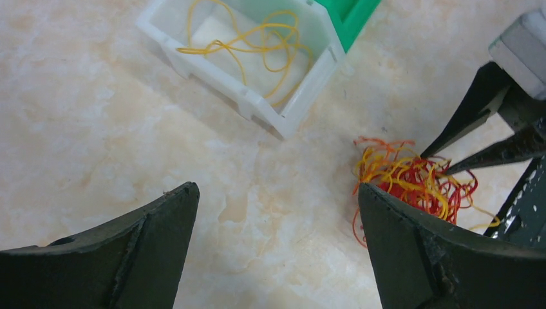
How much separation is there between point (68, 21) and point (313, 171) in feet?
1.15

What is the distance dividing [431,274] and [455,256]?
14 mm

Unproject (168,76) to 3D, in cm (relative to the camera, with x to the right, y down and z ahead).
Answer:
(-13.1, -9.3, 33.1)

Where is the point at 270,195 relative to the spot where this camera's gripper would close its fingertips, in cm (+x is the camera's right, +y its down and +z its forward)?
(-0.8, 2.7, 16.7)

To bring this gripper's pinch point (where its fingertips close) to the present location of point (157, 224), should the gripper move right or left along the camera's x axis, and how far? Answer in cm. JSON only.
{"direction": "left", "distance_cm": 4.3}

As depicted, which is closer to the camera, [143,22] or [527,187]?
[143,22]

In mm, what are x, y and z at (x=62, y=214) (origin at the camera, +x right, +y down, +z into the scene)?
(-236, 65, 301)

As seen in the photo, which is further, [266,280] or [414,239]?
[266,280]

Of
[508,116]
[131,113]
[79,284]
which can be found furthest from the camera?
[131,113]

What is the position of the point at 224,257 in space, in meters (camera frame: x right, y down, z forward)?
(-0.058, 0.112, 0.303)

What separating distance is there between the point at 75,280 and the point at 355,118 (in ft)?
1.03

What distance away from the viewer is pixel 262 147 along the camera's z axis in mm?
324

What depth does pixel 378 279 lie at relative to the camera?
0.394ft

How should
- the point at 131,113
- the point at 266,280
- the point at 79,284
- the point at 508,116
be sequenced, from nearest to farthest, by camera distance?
the point at 79,284 < the point at 508,116 < the point at 266,280 < the point at 131,113

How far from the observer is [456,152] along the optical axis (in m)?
0.34

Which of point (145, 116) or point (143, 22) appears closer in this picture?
point (143, 22)

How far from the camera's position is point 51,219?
300mm

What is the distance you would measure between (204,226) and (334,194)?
0.15m

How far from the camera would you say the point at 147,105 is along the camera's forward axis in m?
0.33

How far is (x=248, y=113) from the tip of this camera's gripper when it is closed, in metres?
0.17

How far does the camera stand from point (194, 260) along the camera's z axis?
301mm

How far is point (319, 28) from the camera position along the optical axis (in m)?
0.28

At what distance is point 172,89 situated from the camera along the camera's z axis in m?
0.33

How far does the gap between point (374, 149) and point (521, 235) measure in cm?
19.8

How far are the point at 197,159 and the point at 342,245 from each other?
0.19 metres

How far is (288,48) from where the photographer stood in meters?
0.34

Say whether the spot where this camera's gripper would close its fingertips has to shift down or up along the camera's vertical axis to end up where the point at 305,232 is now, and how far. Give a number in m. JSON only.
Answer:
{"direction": "down", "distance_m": 0.068}
